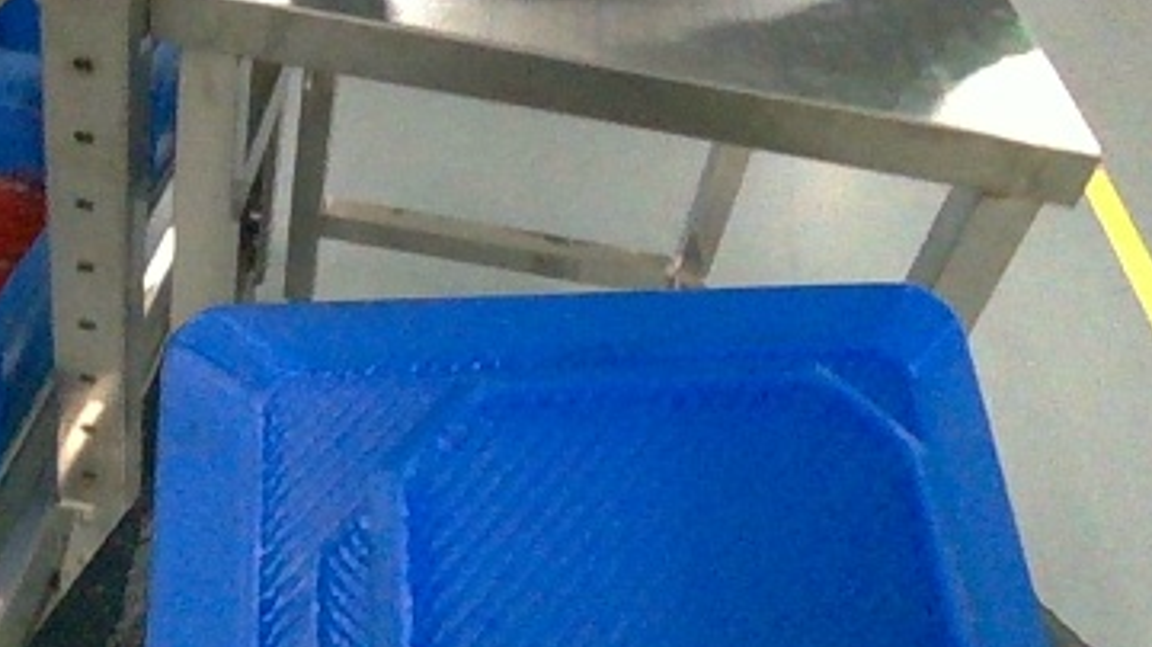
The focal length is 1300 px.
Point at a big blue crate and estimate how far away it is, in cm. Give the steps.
Pixel: (587, 616)
Opposite edges: (152, 618), (1038, 618)
Size in the image = 1038 - 152 = 886 px
Physical size ~ 4.4 cm
Distance from the camera = focal length * physical size / size in the image = 1300 * 4.4 / 886 = 6.5 cm
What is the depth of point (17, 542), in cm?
92.1
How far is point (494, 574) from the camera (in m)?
0.06
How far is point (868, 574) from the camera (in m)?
0.06
